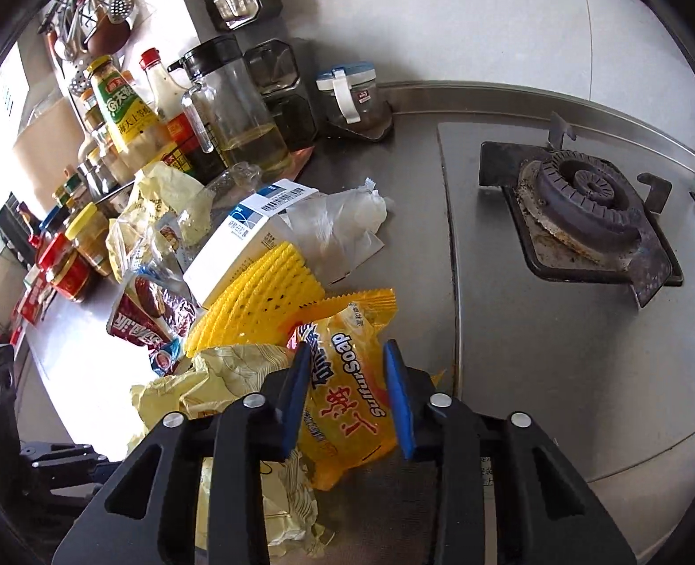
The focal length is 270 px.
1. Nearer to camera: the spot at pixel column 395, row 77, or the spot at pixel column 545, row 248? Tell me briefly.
the spot at pixel column 545, row 248
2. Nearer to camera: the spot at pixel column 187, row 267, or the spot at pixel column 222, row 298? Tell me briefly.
the spot at pixel column 222, row 298
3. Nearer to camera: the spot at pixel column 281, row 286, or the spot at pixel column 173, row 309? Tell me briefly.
the spot at pixel column 281, row 286
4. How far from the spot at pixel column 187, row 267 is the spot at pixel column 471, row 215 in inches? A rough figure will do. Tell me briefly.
approx 9 inches
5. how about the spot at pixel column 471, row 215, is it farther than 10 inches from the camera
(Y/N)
N
